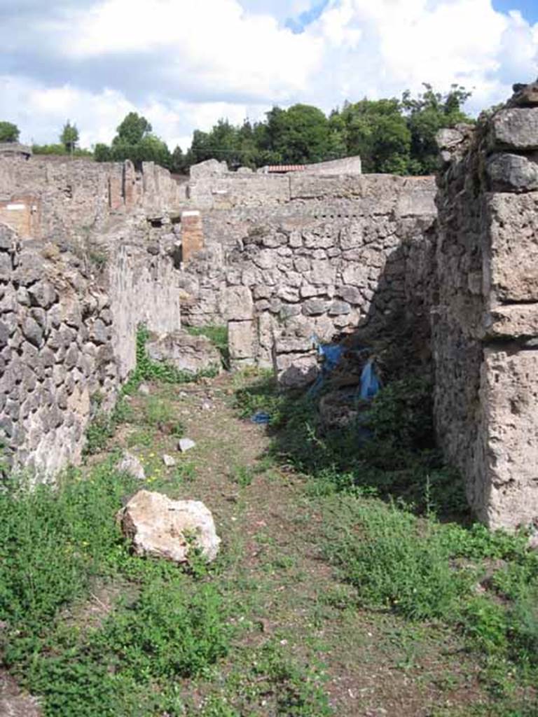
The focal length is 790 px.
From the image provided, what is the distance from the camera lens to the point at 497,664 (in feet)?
11.6

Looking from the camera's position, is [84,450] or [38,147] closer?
[84,450]

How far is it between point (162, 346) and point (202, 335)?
6.74 ft

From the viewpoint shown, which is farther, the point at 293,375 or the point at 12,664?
the point at 293,375

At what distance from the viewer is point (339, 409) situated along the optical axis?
23.3ft

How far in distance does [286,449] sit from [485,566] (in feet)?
8.89

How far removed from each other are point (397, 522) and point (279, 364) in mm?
4249

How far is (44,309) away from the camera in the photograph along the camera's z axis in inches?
248

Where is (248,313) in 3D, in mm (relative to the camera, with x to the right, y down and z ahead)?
(-268, -585, 10258)

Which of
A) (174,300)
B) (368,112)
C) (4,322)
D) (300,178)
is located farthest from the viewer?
(368,112)

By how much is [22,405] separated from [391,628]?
10.1ft

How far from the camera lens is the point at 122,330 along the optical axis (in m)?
9.09

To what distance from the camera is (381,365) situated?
7.53 metres

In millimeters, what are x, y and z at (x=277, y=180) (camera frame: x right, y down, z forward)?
(274, -5576, 24766)

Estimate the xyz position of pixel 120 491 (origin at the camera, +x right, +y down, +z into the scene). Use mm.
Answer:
(-1000, 897, 5320)

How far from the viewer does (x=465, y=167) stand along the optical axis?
223 inches

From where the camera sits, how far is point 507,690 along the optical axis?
11.0ft

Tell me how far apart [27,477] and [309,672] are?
2.41 m

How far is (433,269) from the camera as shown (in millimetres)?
8094

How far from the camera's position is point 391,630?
3898 mm

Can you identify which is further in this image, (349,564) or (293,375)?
(293,375)

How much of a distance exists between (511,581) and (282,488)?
2.14 meters

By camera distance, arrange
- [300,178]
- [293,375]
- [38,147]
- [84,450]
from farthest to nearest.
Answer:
[38,147] → [300,178] → [293,375] → [84,450]
